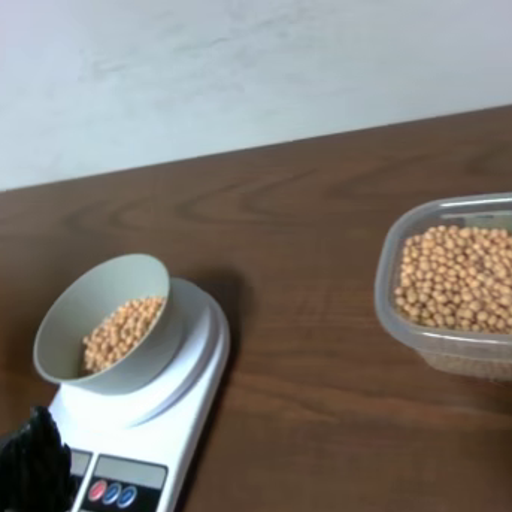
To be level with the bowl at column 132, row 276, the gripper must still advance thirty-one centimetres.
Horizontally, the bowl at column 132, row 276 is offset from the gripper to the left.
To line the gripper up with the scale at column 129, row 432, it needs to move twelve centimetres left.
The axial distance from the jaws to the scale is twenty-one centimetres.
